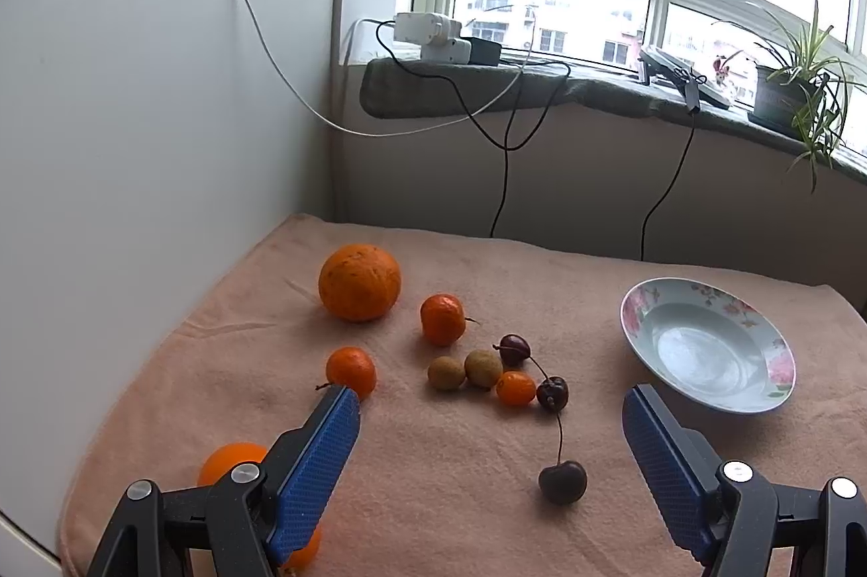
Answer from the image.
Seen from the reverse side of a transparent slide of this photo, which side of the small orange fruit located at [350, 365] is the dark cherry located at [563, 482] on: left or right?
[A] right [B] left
B

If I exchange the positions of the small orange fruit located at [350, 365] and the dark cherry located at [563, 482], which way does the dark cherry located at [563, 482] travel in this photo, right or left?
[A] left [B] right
A

